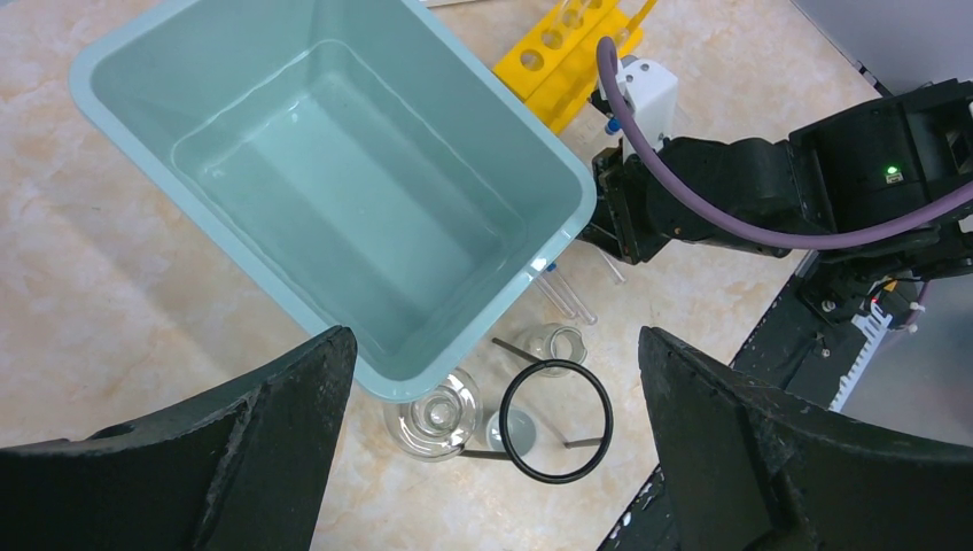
> sideways move needed to align with the teal bin at pixel [312, 117] (cm)?
17.0 cm left
> In the approach direction, what's the distance between the fingertips and the teal bin at pixel [312, 117] (cm)?
roughly 32.8 cm
